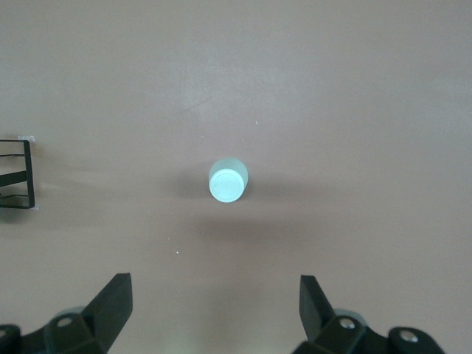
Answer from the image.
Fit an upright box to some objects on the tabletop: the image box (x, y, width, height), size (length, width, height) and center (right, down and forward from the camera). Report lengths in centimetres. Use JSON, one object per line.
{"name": "light blue cup", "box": [209, 158, 40, 45], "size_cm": [6.4, 6.4, 8.5], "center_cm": [-1.1, 0.2, 50.2]}

